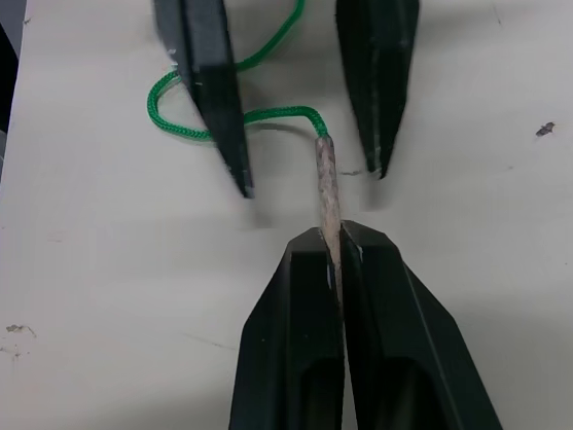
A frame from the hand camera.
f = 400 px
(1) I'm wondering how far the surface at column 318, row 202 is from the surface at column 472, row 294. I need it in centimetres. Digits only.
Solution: 4.8
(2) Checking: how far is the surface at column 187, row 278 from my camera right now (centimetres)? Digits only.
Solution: 10.9
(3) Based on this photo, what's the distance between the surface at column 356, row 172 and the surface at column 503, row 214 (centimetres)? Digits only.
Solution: 4.3
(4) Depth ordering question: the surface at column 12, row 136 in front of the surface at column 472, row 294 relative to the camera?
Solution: nope
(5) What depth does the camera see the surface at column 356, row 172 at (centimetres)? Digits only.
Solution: 11.8
